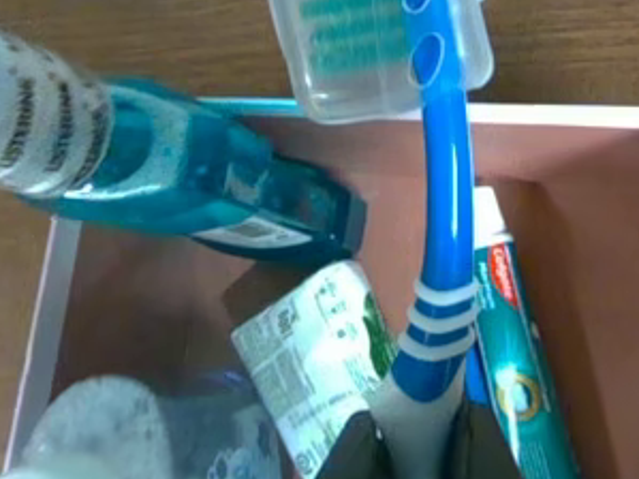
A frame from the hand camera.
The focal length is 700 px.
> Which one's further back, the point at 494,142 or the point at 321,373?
The point at 321,373
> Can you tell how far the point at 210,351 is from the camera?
0.307 meters
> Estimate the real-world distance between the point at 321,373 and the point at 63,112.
0.137 meters
